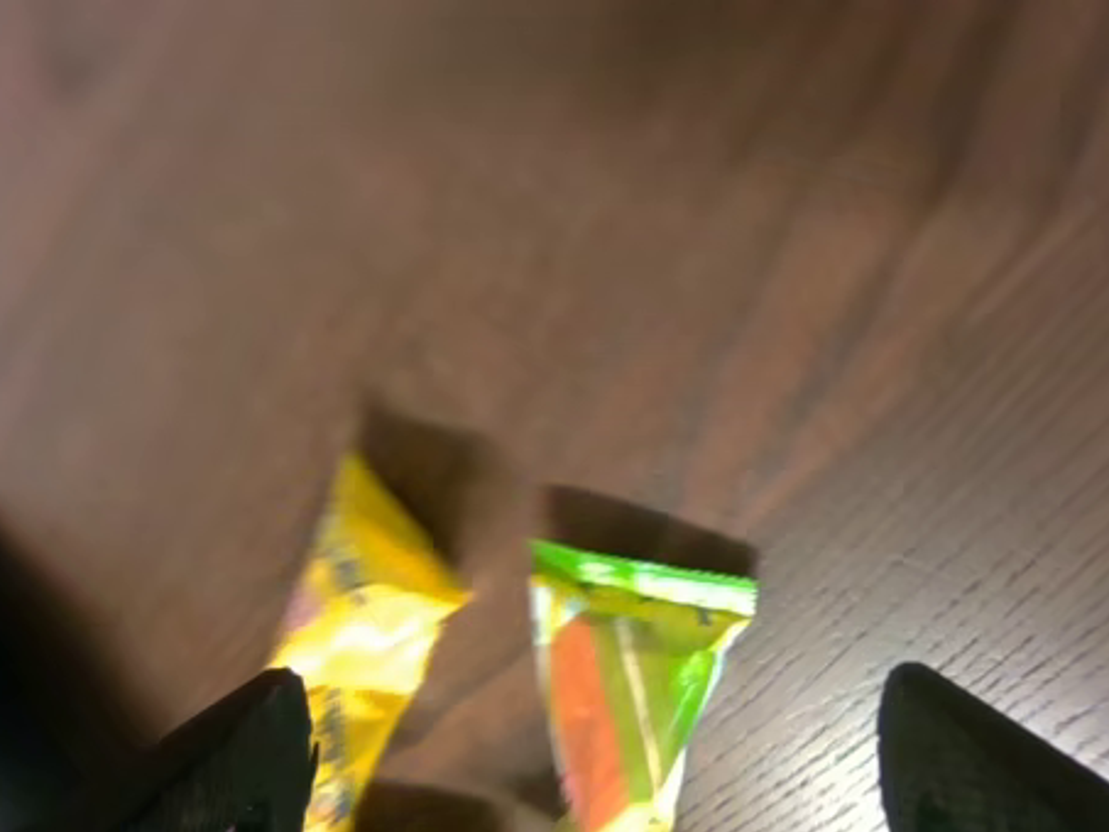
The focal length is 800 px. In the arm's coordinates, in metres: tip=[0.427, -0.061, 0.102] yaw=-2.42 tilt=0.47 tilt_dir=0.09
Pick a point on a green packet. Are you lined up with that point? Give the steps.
Green packet: pixel (642, 622)
Where the gripper would land: (755, 515)
Offset right in the image: about -0.023 m
Offset up in the image: about -0.026 m
Image right, in the arm's axes = (cos(yaw), sin(yaw)) = (cos(-2.42), sin(-2.42)) = (-0.751, -0.661)
Image up, in the arm's axes = (-sin(yaw), cos(yaw)) = (0.661, -0.751)
Move = offset right * image right + offset up * image up = -0.023 * (-0.751, -0.661) + (-0.026) * (0.661, -0.751) = (0.000, 0.035) m
New position = tip + move = (0.427, -0.061) + (0.000, 0.035) = (0.427, -0.026) m
Length of the move = sqrt(0.000^2 + 0.035^2) = 0.035 m
Lined up (within 0.02 m)? 0.035 >= 0.02, so no
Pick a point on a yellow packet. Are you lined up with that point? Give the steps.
Yellow packet: pixel (375, 600)
Where the gripper would land: (755, 515)
Offset right in the image: about -0.093 m
Offset up in the image: about -0.026 m
Image right, in the arm's axes = (cos(yaw), sin(yaw)) = (cos(-2.42), sin(-2.42)) = (-0.751, -0.661)
Image up, in the arm's axes = (-sin(yaw), cos(yaw)) = (0.661, -0.751)
Move = offset right * image right + offset up * image up = -0.093 * (-0.751, -0.661) + (-0.026) * (0.661, -0.751) = (0.053, 0.081) m
New position = tip + move = (0.427, -0.061) + (0.053, 0.081) = (0.480, 0.020) m
Length of the move = sqrt(0.053^2 + 0.081^2) = 0.097 m
Lined up (within 0.02 m)? 0.097 >= 0.02, so no
